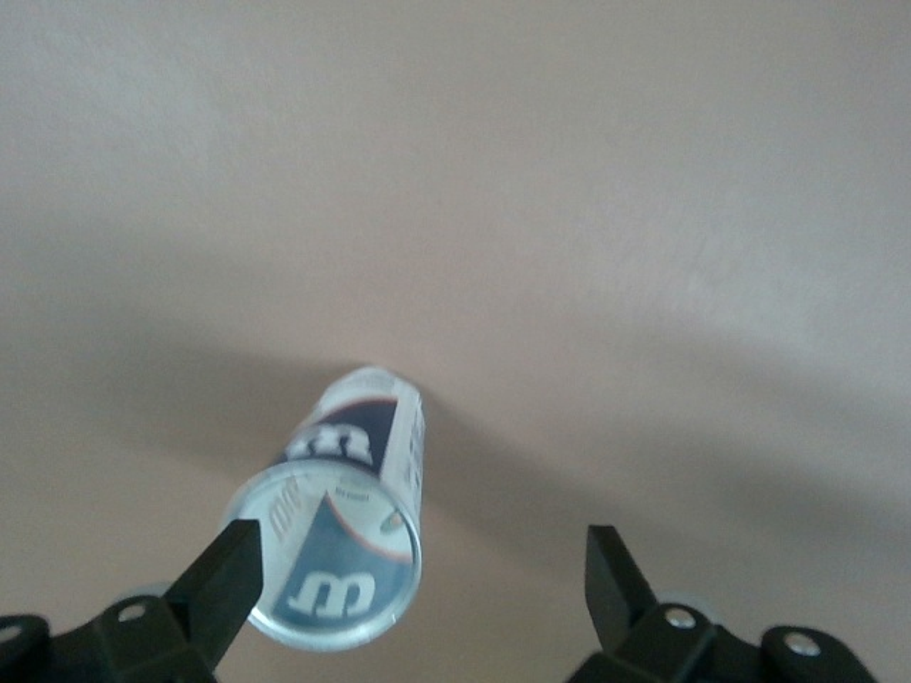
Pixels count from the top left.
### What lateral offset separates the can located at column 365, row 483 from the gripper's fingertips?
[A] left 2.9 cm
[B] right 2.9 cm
A

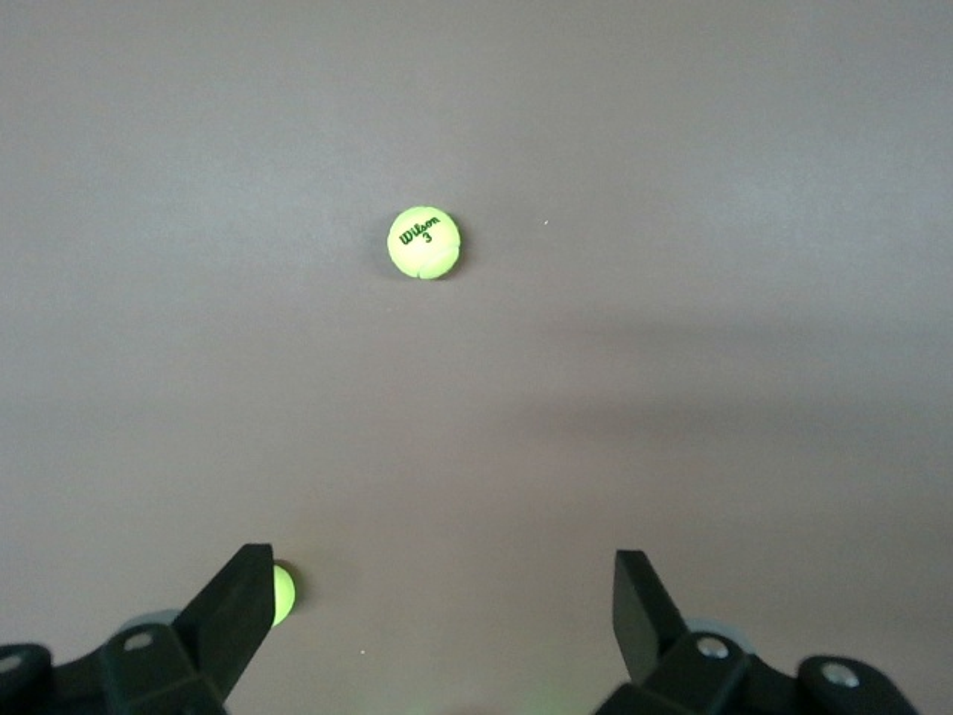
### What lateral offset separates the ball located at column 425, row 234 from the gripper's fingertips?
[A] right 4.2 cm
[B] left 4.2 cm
B

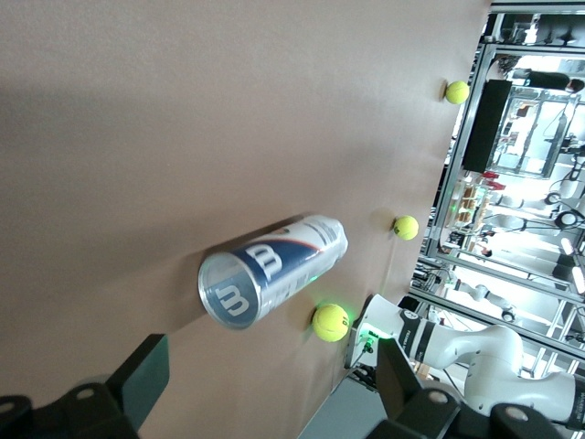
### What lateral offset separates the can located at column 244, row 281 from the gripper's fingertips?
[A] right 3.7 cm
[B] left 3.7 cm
B

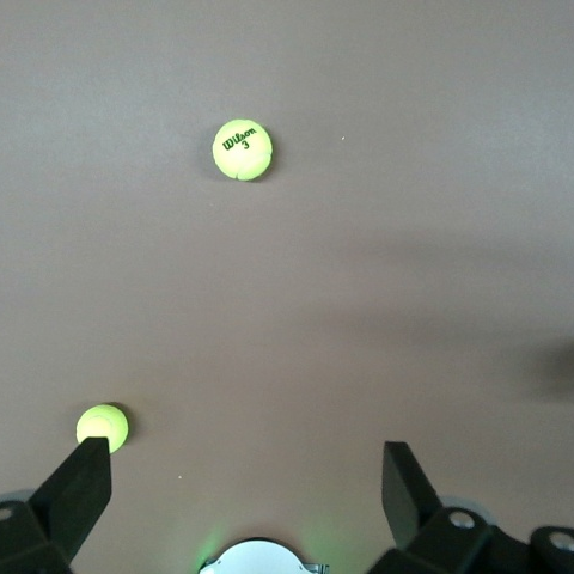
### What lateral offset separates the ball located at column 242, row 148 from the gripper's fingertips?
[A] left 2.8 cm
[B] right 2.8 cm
A

